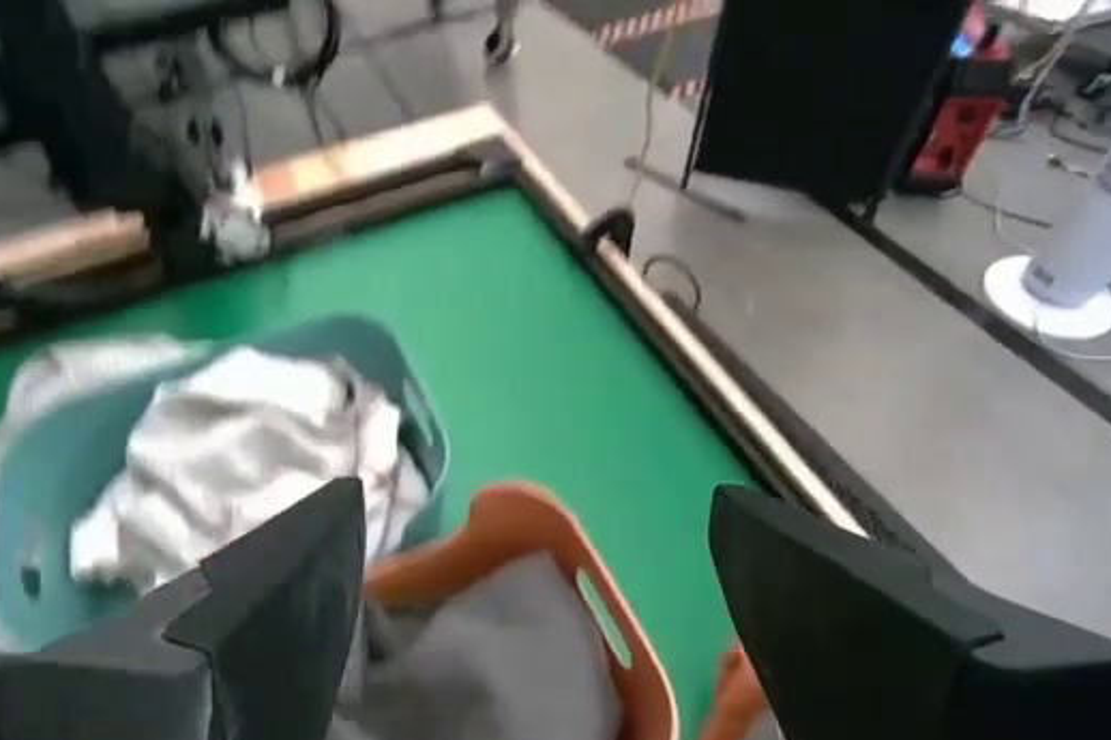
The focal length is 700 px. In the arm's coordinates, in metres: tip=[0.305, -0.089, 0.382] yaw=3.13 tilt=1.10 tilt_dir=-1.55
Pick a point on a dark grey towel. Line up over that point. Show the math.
Dark grey towel: at (481, 696)
Going straight down, the gripper lands: below the image
Error right in the image ≈ -0.025 m
Error up in the image ≈ 0.061 m
Image right, in the arm's axes = (cos(yaw), sin(yaw)) = (cos(3.13), sin(3.13)) = (-1.000, 0.012)
Image up, in the arm's axes = (-sin(yaw), cos(yaw)) = (-0.012, -1.000)
Move = error right · image right + error up · image up = -0.025 · (-1.000, 0.012) + 0.061 · (-0.012, -1.000) = (0.024, -0.061) m
Goal = tip + move = (0.305, -0.089) + (0.024, -0.061) = (0.329, -0.150) m
Length of the move = √(0.024² + (-0.061)²) = 0.066 m
Lined up already (within 0.02 m)? 0.066 ≥ 0.02, so no
